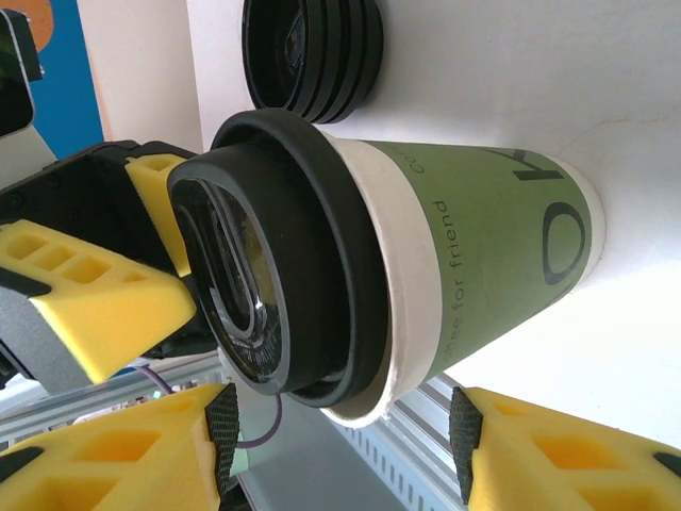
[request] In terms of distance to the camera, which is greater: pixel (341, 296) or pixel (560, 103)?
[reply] pixel (560, 103)
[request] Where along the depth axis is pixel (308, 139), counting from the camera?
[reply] 97 mm
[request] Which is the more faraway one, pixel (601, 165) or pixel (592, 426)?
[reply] pixel (601, 165)
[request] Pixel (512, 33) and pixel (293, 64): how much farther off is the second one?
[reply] 81 mm
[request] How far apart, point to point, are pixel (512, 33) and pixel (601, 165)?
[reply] 67 mm
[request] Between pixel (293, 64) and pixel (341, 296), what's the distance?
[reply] 201 mm
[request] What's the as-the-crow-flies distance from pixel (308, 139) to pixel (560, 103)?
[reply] 116 mm
